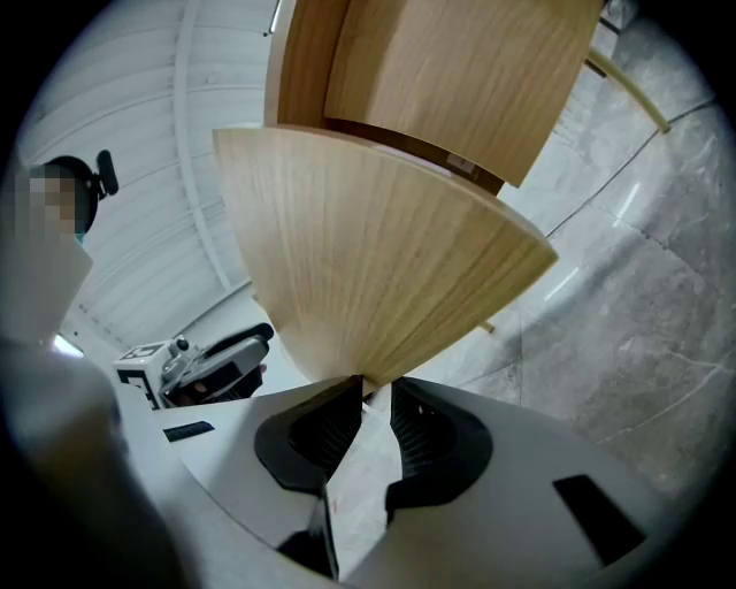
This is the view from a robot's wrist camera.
[request] Which is nearer to us in this shot, the surface at (x=386, y=449) or the surface at (x=230, y=246)?
[reply] surface at (x=386, y=449)
[request] Distance of the surface at (x=376, y=450) from the lens (cm)?
[reply] 76.7
[request] Give the depth of the surface at (x=370, y=417) relative to the camera. I need it in cm.
[reply] 134.5
[request] Out of the surface at (x=510, y=190) and the surface at (x=277, y=352), which is closer in?
[reply] surface at (x=510, y=190)
[request] In this image, is the surface at (x=504, y=380) over 20 cm away from the camera?
[reply] Yep.
